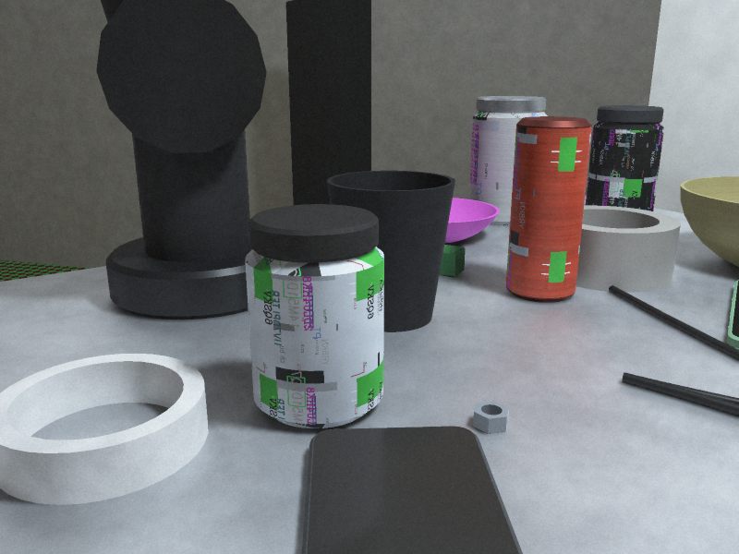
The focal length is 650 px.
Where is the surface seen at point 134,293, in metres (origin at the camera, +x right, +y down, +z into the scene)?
(-0.165, 0.011, 0.460)

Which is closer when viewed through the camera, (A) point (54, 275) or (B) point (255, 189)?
(A) point (54, 275)

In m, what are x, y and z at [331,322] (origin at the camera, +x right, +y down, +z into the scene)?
(-0.018, 0.021, 0.299)

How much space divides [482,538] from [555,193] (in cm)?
29.2

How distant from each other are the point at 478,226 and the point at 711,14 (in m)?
0.504

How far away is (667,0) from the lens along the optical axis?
908 millimetres

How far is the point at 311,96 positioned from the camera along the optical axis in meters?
2.079

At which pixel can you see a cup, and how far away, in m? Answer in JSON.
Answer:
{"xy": [403, 235], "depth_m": 0.410}

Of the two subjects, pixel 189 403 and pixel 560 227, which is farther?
pixel 560 227

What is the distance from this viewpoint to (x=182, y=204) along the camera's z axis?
0.461m

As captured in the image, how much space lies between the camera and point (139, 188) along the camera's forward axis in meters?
0.480

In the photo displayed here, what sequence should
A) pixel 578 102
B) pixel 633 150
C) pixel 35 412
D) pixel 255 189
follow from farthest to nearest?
pixel 255 189, pixel 578 102, pixel 633 150, pixel 35 412

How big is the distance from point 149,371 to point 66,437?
0.160ft

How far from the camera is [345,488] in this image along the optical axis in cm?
26.2

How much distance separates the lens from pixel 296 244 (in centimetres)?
29.0

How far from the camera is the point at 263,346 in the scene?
31.2 centimetres

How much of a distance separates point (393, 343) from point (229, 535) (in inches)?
7.62

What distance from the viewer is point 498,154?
2.330 ft
